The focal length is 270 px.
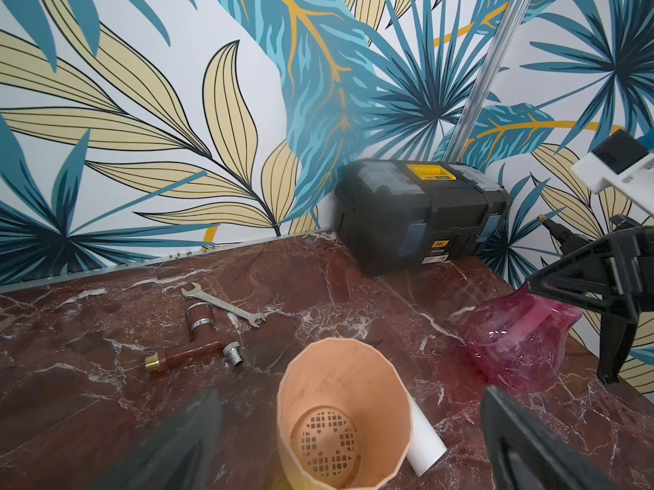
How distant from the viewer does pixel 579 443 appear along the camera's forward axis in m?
0.404

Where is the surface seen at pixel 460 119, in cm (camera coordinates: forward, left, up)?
(76.7, -39.0, 34.1)

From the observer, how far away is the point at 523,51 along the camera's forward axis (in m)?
0.627

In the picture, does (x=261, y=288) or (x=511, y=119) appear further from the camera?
(x=511, y=119)

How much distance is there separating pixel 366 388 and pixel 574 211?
2.033 ft

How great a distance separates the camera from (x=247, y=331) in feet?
1.479

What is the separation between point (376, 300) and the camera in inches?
21.71

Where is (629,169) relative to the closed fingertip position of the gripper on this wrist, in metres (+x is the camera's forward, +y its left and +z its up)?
(0.119, -0.251, 0.111)

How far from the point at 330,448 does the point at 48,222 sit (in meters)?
0.501

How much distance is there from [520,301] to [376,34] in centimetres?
51.7

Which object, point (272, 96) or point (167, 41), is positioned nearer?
point (167, 41)

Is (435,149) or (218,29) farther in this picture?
(435,149)

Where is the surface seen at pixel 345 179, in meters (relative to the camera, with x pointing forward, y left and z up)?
(0.609, -0.044, 0.135)

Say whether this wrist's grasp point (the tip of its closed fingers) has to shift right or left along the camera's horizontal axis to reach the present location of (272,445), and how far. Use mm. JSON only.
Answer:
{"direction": "left", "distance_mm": 73}

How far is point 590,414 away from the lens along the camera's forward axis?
44.4 cm

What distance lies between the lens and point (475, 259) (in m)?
0.735

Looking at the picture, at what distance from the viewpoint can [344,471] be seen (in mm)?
314

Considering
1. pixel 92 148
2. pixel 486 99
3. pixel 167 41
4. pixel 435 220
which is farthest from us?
pixel 486 99

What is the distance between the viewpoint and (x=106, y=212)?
46.8cm

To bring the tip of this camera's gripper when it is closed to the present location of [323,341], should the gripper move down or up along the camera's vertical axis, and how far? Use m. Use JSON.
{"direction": "down", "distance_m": 0.054}

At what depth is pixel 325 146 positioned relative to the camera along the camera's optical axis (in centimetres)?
60.4

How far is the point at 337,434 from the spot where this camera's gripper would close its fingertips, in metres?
0.300

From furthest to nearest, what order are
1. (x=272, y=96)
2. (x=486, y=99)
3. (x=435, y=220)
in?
(x=486, y=99), (x=435, y=220), (x=272, y=96)

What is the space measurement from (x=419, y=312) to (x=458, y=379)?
13.6 centimetres

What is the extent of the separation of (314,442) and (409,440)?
0.129 m

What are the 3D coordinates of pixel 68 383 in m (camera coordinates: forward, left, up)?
(0.359, 0.311, -0.157)

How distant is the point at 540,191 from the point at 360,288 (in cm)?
50.9
